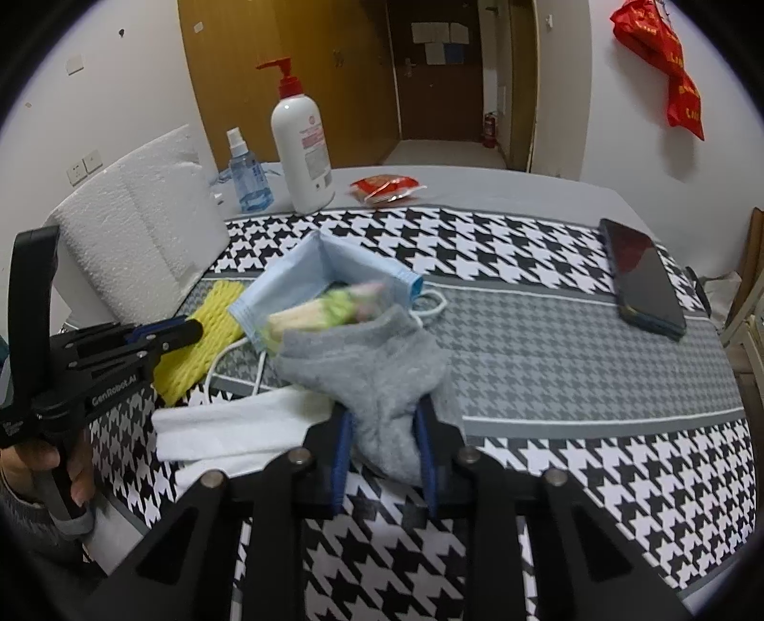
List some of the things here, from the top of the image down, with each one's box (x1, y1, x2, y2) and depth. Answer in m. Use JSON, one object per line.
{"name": "white pump bottle", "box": [257, 57, 335, 214], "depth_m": 0.252}
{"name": "red fire extinguisher", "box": [482, 113, 497, 149], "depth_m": 2.765}
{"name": "white foam block", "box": [117, 126, 229, 297], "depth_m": 0.193}
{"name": "blue spray bottle", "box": [227, 128, 274, 213], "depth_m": 0.356}
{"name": "red snack package", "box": [351, 174, 426, 205], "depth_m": 0.303}
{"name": "blue face mask", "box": [229, 231, 423, 349], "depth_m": 0.213}
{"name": "white cloth", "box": [152, 386, 333, 494], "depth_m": 0.134}

